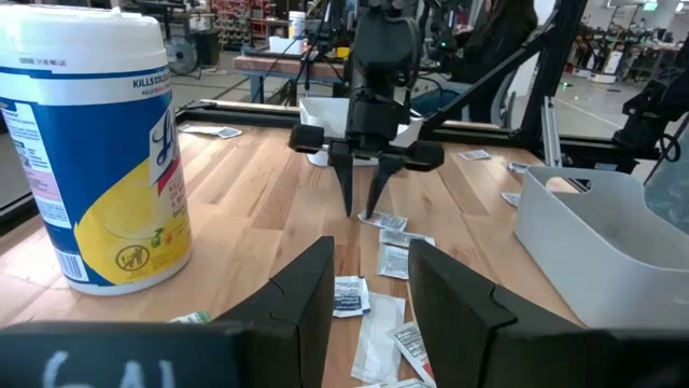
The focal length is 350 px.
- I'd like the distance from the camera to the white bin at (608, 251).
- 0.271 meters.
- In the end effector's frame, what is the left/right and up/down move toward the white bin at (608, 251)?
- 0.194 meters right / 0.077 meters down.
